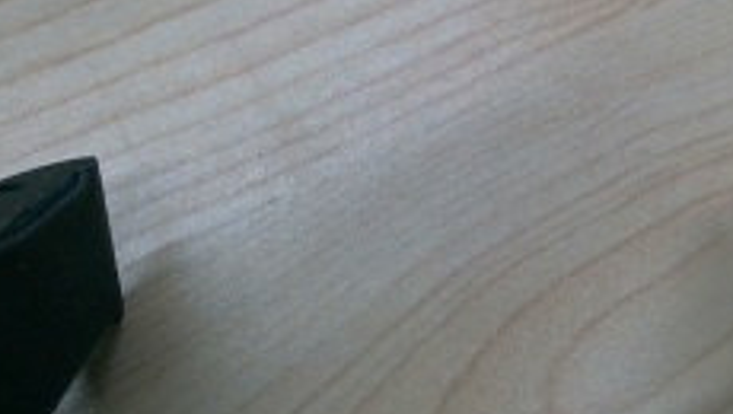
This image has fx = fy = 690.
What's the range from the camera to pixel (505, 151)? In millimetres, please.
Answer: 105 mm.
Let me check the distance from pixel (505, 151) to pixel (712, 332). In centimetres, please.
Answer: Best guess: 3.9 cm.
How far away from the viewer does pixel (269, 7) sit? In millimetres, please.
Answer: I'd estimate 116 mm.
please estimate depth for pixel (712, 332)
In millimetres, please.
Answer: Roughly 93 mm from the viewpoint.
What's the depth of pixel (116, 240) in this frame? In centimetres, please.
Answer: Around 10.3 cm.
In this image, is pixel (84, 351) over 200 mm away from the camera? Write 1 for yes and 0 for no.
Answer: 0
